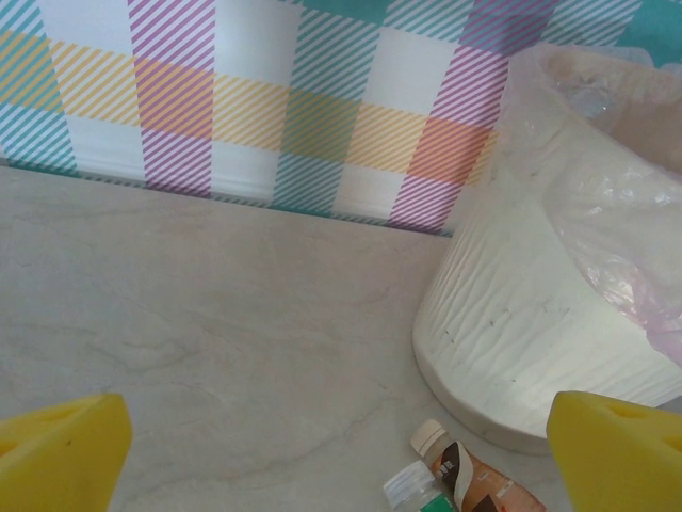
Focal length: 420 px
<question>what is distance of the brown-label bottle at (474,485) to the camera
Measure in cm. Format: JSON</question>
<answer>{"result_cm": 33.6}</answer>
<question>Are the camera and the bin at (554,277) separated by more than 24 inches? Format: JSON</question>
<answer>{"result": false}</answer>
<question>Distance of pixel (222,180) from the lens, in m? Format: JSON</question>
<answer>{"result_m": 0.575}</answer>
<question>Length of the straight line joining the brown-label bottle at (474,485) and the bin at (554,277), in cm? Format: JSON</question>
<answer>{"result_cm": 18.5}</answer>
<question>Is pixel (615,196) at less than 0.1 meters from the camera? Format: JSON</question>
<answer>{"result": false}</answer>
